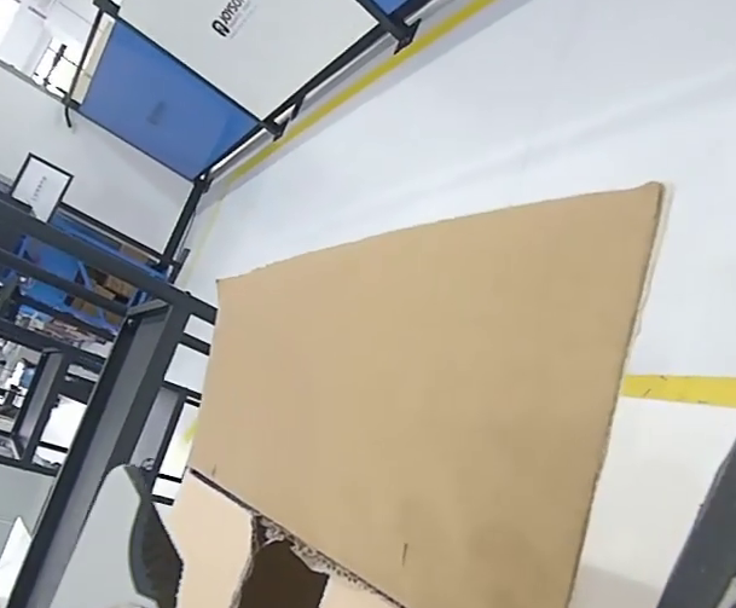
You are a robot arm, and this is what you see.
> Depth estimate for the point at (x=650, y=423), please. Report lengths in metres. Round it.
0.29 m
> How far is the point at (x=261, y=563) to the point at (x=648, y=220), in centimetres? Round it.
20 cm
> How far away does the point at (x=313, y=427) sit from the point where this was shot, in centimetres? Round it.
23 cm
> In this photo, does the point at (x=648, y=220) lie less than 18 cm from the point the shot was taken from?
yes
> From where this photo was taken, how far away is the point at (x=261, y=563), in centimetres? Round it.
24 cm
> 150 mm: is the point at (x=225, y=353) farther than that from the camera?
yes
